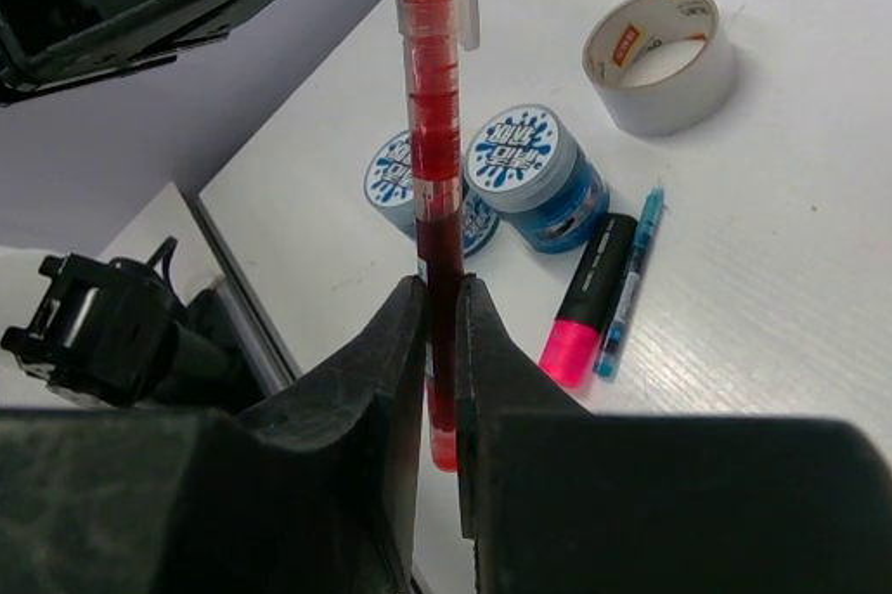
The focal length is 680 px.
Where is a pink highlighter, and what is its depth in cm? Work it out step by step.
Position in the image: (586, 309)
Edge pixels: (567, 289), (613, 308)
Size in pixels = √((613 - 567)² + (308 - 289)²) = 50 px
Real size ≈ 2.7 cm
Distance from the camera = focal length · real size / size in pixels = 680 · 2.7 / 50 = 36.7 cm
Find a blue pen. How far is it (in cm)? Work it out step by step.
Position in the image: (652, 212)
Edge pixels: (602, 378), (660, 189)
Size in pixels = √((660 - 602)² + (378 - 189)²) = 198 px
Real size ≈ 11.5 cm
Distance from the camera = focal length · real size / size in pixels = 680 · 11.5 / 198 = 39.5 cm
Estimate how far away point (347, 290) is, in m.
0.500
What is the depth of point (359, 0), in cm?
73.7
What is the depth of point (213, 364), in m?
0.477
